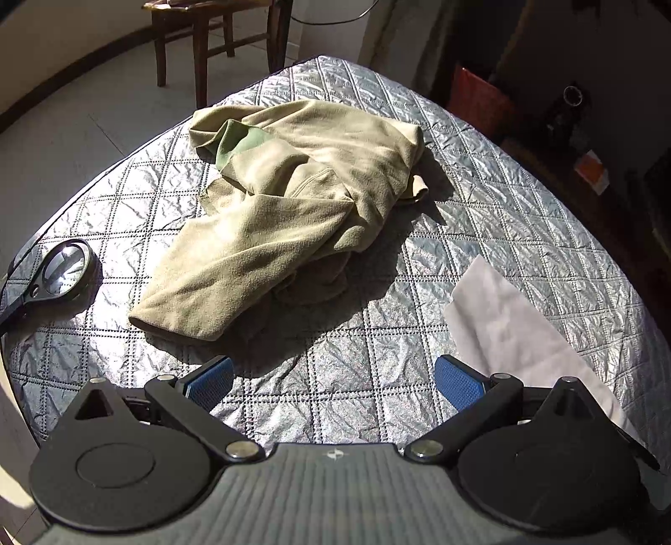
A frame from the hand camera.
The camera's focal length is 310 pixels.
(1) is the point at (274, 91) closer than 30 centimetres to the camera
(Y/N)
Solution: N
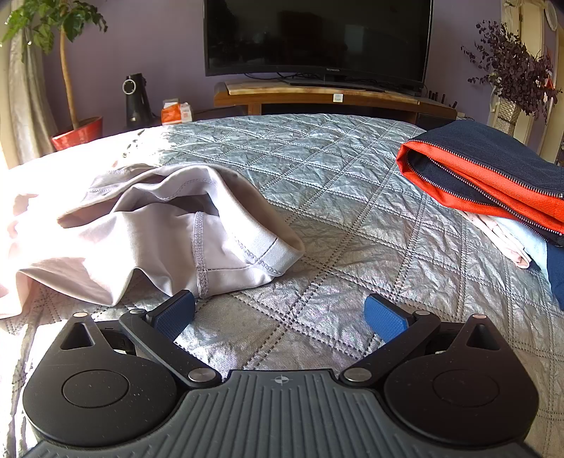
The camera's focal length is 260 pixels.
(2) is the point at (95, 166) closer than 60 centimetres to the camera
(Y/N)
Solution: Y
